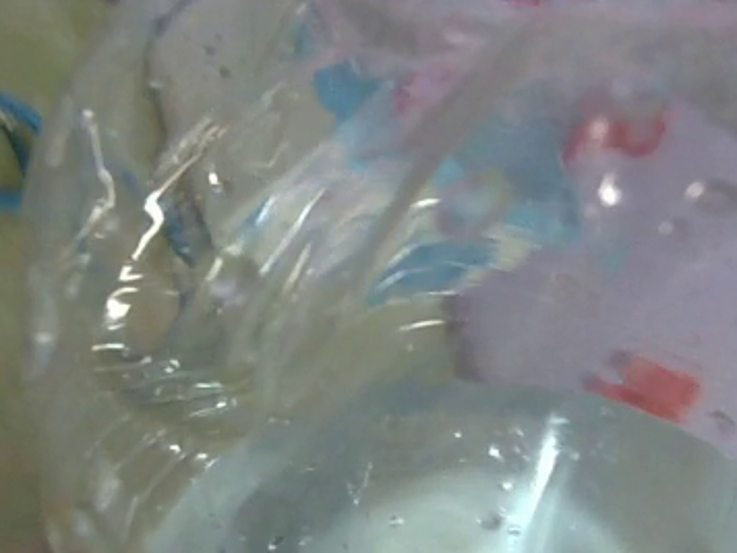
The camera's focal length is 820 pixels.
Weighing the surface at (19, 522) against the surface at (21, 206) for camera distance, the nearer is the surface at (19, 522).
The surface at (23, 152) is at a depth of 0.463 meters.
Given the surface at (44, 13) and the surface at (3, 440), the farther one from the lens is the surface at (44, 13).
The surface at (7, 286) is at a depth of 0.421 meters.
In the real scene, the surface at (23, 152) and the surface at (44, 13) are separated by 0.120 meters, point to point.
